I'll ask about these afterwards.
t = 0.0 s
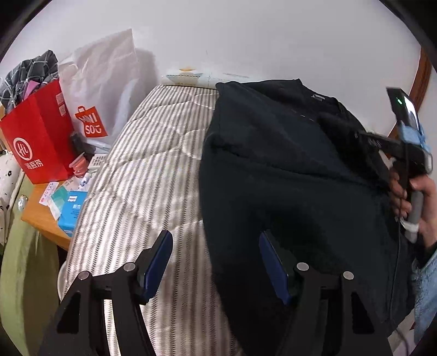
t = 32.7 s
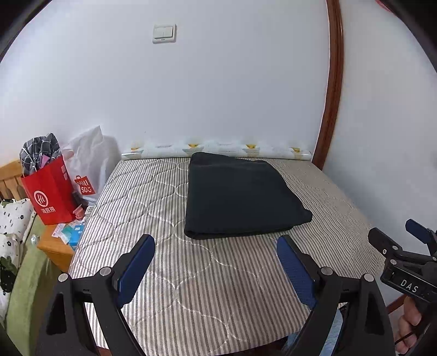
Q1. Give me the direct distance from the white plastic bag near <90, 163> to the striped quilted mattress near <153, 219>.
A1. 40.2 cm

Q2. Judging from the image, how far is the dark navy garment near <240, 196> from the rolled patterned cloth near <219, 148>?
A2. 34.9 cm

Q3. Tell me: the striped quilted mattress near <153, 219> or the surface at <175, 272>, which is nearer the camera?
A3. the surface at <175, 272>

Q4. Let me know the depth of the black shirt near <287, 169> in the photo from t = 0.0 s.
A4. 19.7 cm

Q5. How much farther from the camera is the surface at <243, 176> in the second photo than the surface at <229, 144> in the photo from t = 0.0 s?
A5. 23.0 cm

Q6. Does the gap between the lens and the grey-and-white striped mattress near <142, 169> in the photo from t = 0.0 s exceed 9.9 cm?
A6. yes

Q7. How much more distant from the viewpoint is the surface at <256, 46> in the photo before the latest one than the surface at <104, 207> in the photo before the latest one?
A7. 15.2 cm

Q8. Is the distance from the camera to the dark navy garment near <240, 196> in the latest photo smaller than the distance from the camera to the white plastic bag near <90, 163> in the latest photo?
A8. yes

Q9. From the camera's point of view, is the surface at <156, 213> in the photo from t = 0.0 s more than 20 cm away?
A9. no

